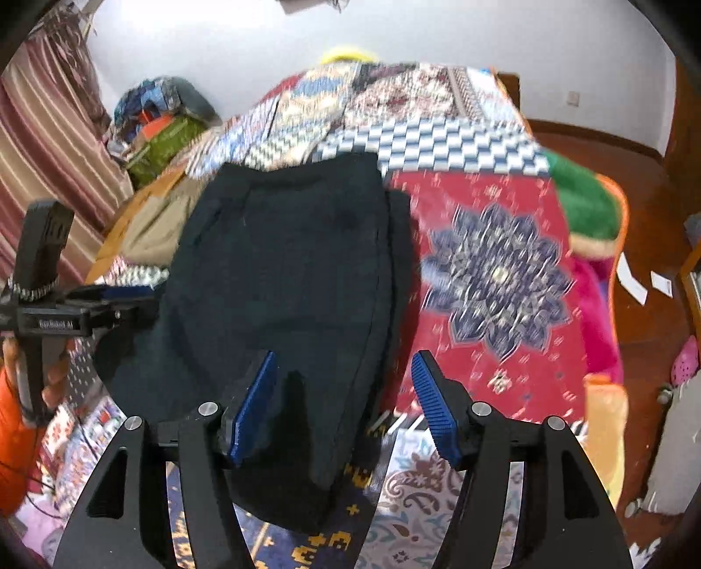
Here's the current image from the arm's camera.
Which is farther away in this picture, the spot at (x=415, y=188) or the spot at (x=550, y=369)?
the spot at (x=415, y=188)
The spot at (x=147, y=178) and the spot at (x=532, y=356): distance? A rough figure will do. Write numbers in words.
one hundred ninety-five centimetres
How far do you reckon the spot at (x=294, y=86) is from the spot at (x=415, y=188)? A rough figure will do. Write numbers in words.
fifty-two centimetres
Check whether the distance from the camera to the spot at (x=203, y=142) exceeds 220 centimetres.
no
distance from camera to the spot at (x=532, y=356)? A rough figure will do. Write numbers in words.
thirteen centimetres
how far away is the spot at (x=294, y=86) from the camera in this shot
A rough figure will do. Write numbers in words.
fifty centimetres
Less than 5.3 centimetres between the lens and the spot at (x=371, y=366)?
no
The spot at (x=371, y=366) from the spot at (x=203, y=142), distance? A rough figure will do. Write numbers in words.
one hundred sixteen centimetres
